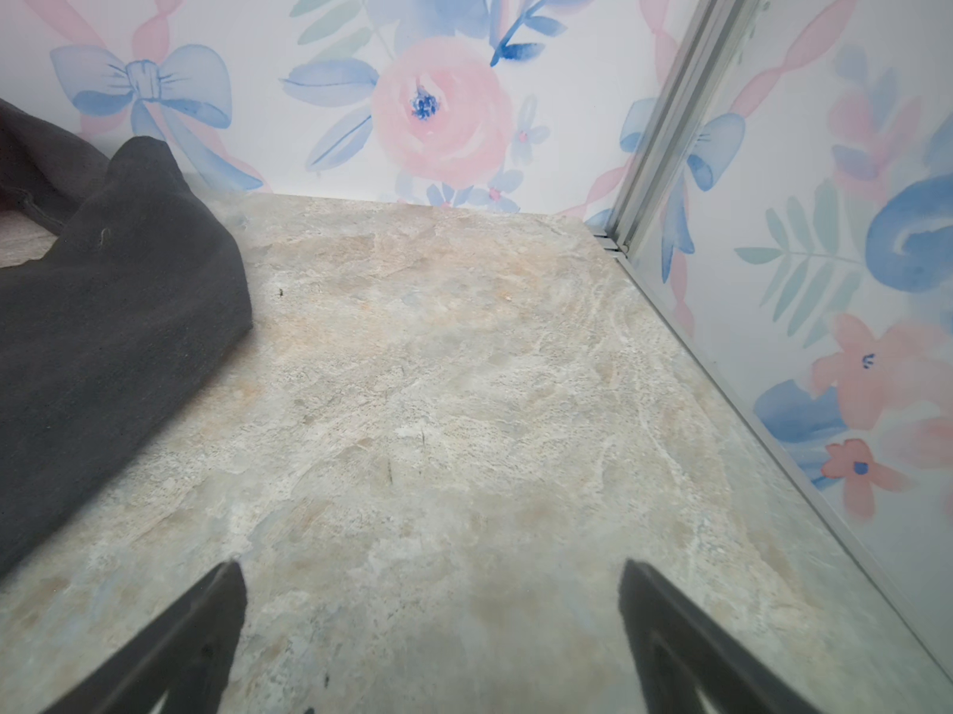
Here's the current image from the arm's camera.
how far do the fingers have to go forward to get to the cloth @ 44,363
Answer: 0.129 m
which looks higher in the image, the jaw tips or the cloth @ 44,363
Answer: The cloth @ 44,363
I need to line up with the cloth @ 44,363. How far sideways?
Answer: Left: 0.205 m
